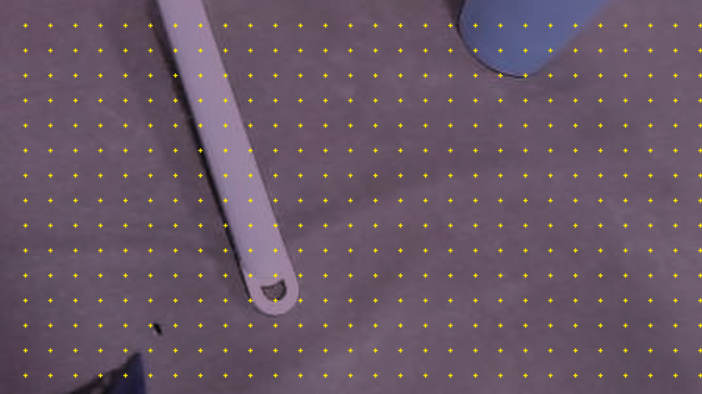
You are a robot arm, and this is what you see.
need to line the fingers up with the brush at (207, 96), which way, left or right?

left

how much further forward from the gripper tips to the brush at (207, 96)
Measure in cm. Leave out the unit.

24.8

